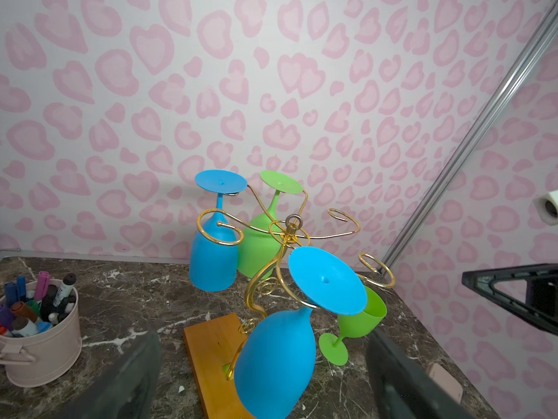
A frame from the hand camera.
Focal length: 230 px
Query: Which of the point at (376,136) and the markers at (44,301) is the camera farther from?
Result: the point at (376,136)
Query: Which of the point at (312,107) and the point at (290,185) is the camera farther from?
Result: the point at (312,107)
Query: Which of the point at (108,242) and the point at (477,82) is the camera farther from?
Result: the point at (477,82)
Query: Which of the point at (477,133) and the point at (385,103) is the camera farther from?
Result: the point at (477,133)
